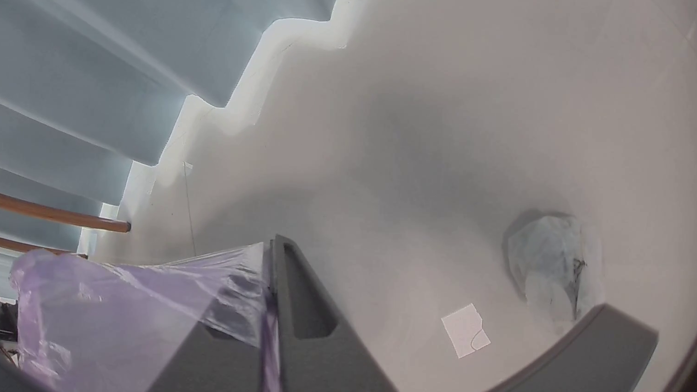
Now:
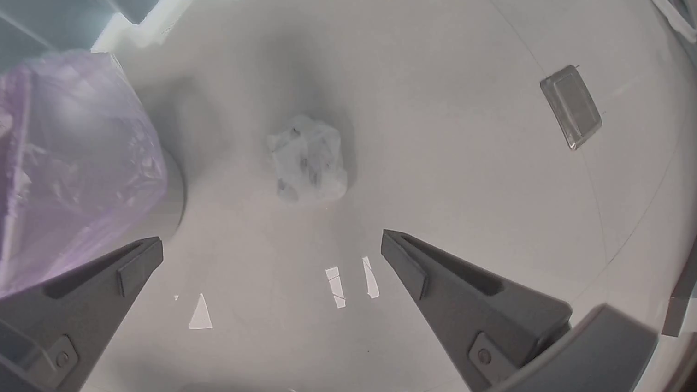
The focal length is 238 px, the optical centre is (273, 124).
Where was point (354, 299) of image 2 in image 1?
out of view
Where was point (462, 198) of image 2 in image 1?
out of view
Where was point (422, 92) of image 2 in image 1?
[640, 128]
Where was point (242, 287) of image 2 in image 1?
out of view
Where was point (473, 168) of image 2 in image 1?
out of view
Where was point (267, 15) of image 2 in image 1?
[415, 63]
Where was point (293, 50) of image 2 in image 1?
[483, 108]
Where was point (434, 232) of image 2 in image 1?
out of view
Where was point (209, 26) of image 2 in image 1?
[330, 93]
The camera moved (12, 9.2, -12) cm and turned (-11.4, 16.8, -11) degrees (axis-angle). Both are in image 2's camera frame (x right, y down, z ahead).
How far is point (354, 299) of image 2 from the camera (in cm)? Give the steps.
Same point in image 1: out of view, so can't triangulate
Depth by eye: about 22.6 cm
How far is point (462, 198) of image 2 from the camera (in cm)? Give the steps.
Same point in image 1: out of view, so can't triangulate
Depth by eye: about 23.6 cm
